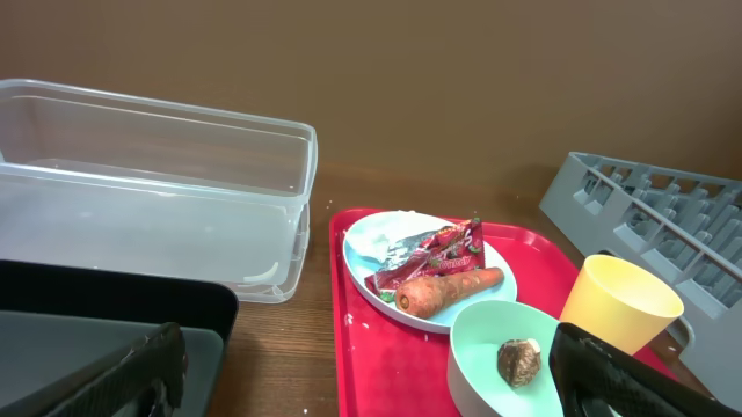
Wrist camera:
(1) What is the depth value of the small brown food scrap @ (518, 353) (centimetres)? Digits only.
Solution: 29.0
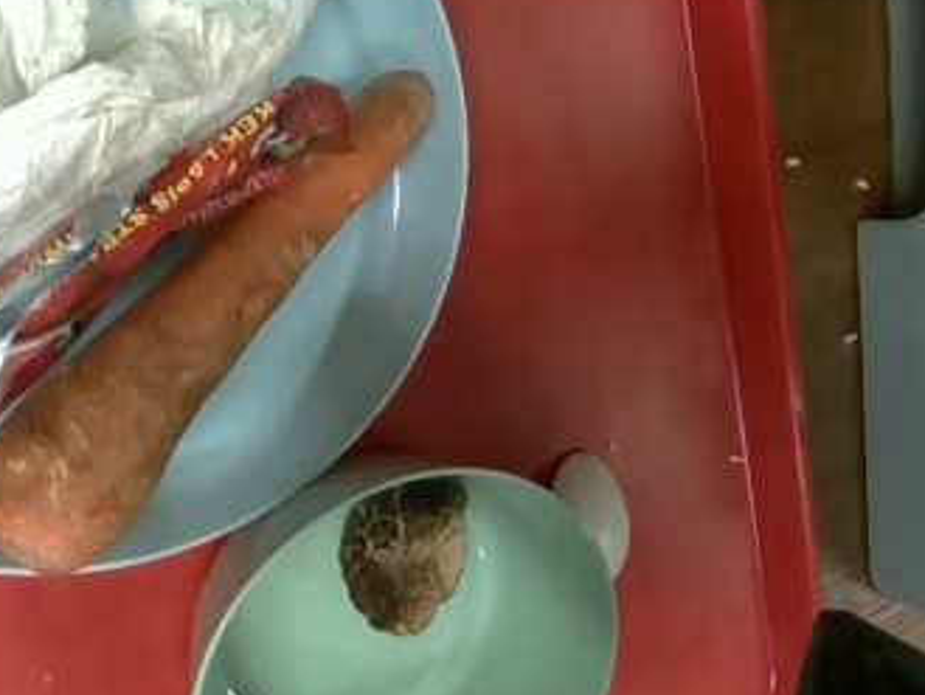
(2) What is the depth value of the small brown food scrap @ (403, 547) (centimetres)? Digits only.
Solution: 23.7
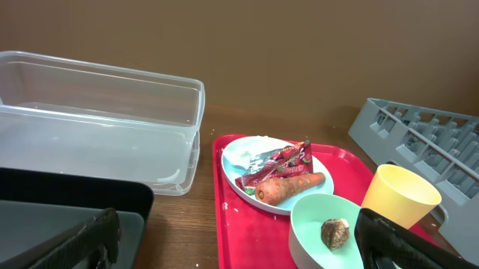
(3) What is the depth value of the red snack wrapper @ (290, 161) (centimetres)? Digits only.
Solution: 37.5
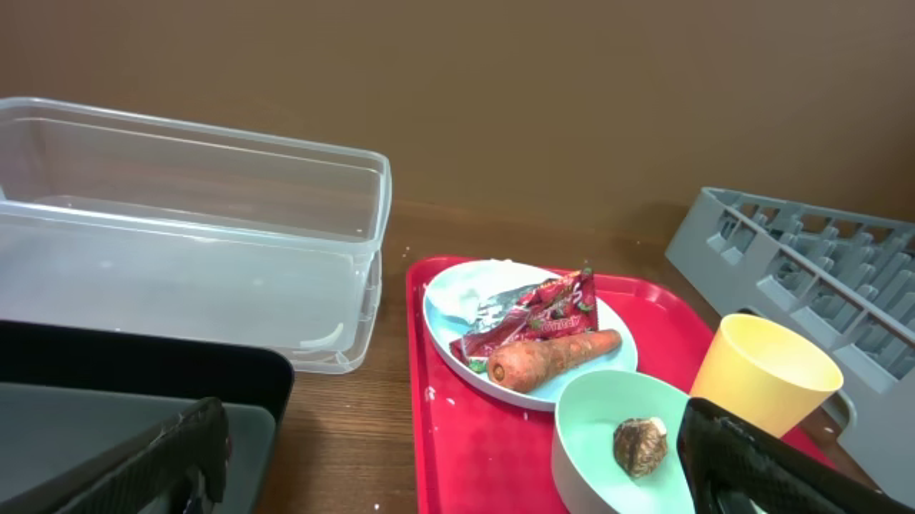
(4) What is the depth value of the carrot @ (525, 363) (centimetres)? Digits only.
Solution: 31.9
